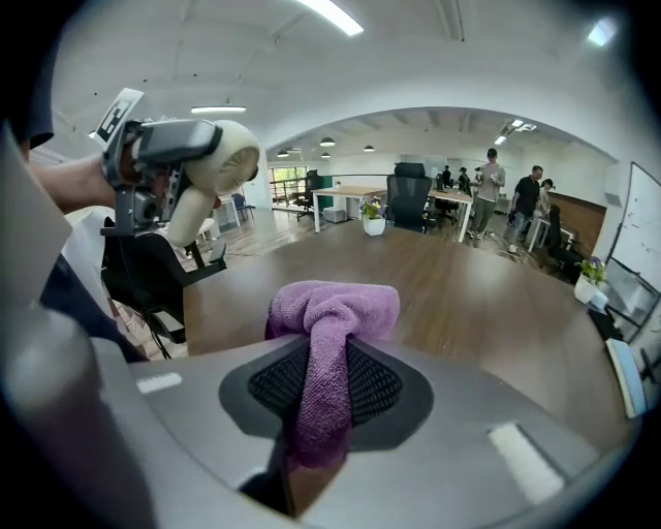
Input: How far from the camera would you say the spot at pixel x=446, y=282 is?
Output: 0.32 m
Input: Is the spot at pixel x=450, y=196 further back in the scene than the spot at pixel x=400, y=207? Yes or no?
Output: Yes
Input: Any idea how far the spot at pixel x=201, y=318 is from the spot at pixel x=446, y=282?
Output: 0.55 m
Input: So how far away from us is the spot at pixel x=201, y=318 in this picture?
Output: 0.26 m
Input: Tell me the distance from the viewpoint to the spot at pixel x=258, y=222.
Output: 3.89 m
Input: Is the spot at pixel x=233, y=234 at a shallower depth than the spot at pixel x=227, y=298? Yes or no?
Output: No
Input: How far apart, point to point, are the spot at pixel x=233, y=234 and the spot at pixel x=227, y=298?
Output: 3.62 m
